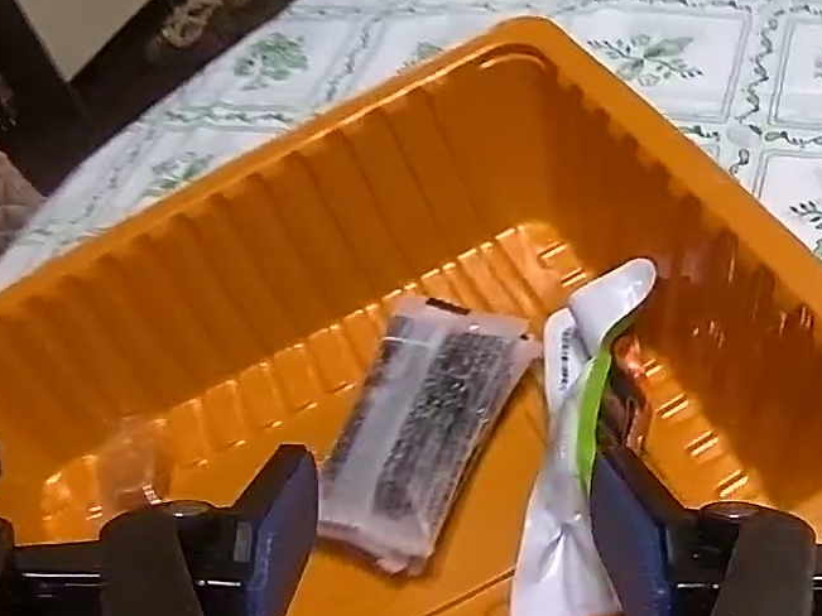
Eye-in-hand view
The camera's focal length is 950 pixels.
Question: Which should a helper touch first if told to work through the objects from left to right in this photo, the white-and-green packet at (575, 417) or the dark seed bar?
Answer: the dark seed bar

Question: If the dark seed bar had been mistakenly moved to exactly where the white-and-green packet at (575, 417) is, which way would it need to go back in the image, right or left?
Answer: left

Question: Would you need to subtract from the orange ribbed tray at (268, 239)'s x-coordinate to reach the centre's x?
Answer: no

